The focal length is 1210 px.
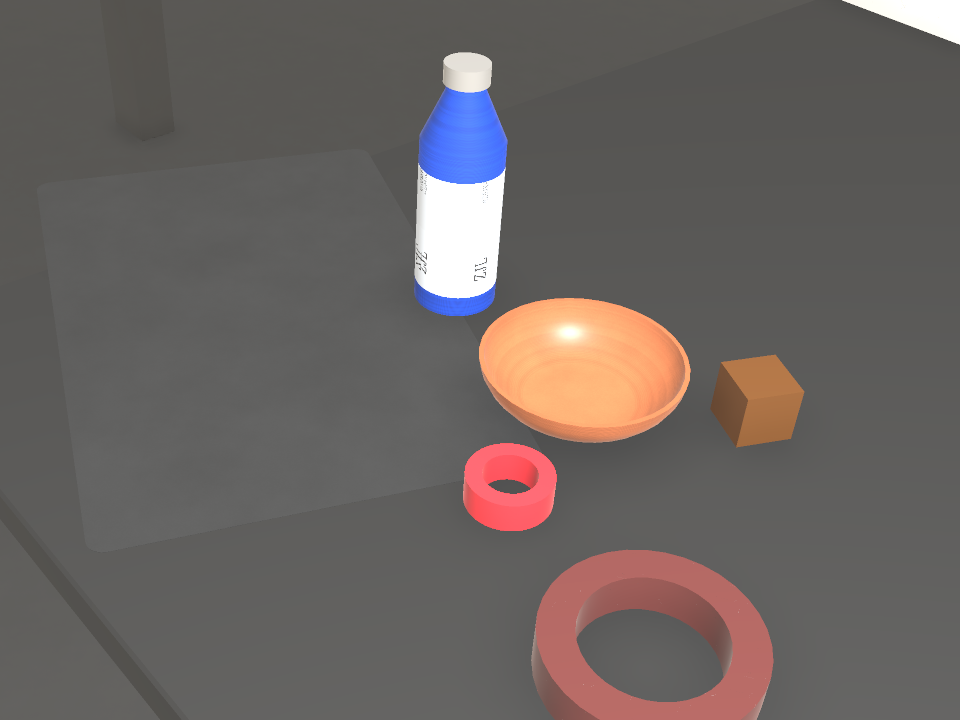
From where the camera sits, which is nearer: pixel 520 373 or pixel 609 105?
pixel 520 373

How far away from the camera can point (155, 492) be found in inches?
26.48

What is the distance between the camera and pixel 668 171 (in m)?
1.009

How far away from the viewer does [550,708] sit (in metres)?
0.570

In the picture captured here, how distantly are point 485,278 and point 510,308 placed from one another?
0.110ft

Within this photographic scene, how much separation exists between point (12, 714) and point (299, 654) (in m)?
0.947

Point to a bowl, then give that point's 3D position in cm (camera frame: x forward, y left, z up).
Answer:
(583, 369), at (77.9, -6.7, -0.6)

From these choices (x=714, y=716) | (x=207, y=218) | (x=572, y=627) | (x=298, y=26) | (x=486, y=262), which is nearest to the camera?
(x=714, y=716)

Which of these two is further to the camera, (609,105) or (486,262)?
(609,105)

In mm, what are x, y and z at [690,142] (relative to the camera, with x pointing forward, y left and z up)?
(1054, -184, 190)

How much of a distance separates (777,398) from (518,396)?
157mm

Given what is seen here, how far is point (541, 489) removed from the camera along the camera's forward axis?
666mm

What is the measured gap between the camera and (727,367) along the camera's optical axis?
28.95 inches

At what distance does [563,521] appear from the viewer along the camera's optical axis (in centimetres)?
67.4

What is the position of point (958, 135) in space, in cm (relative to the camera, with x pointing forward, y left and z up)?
(109.8, -43.6, 20.4)

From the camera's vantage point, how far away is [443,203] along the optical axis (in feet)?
2.536

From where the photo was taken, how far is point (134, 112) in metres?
2.453

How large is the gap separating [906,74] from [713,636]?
0.792 metres
